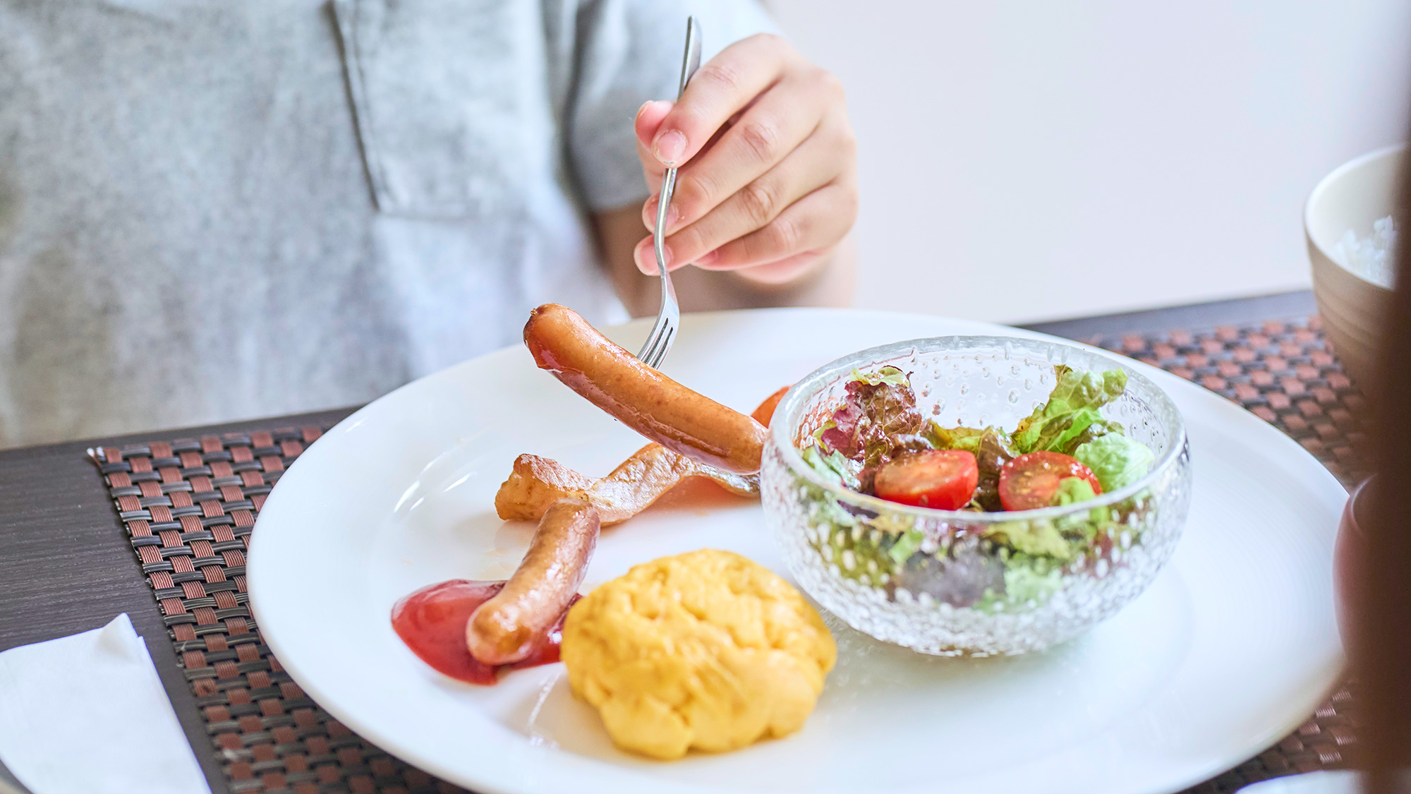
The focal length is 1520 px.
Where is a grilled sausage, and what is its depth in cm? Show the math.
Location: (640, 394)
Opposite edges: (525, 324), (756, 462)
Size in the image = sqrt((756 - 525)^2 + (462 - 324)^2) = 269 px
Real size ≈ 8.4 cm
Depth = focal length * real size / size in the image = 1520 * 8.4 / 269 = 47.5 cm
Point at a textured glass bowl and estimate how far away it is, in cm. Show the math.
Location: (964, 548)
Opposite edges: (765, 510), (1188, 506)
Size in the image = sqrt((1188 - 765)^2 + (510 - 506)^2) = 423 px
Real size ≈ 11.0 cm
Depth = focal length * real size / size in the image = 1520 * 11.0 / 423 = 39.5 cm
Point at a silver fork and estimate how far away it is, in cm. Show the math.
Location: (659, 235)
Opposite edges: (653, 368), (690, 17)
Size in the image = sqrt((690 - 653)^2 + (368 - 17)^2) = 353 px
Real size ≈ 12.9 cm
Depth = focal length * real size / size in the image = 1520 * 12.9 / 353 = 55.5 cm
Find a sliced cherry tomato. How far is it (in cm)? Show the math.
Location: (928, 479)
Opposite edges: (872, 480), (978, 476)
Size in the image = sqrt((978 - 872)^2 + (480 - 476)^2) = 106 px
Real size ≈ 2.8 cm
Depth = focal length * real size / size in the image = 1520 * 2.8 / 106 = 40.2 cm
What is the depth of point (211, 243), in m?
0.683
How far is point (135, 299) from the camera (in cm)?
68.3
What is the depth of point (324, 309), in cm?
71.6
